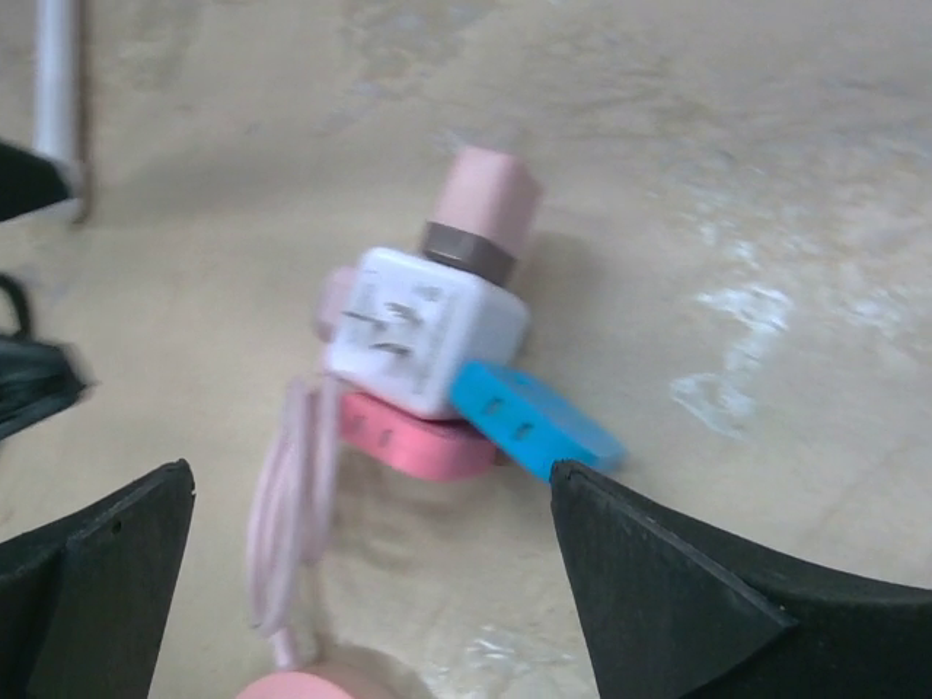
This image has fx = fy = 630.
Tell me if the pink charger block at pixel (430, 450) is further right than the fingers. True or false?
True.

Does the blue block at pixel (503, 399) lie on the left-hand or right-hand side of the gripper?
right

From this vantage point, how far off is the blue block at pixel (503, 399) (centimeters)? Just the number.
20.7

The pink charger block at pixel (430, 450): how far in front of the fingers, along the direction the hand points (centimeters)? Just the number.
4.6

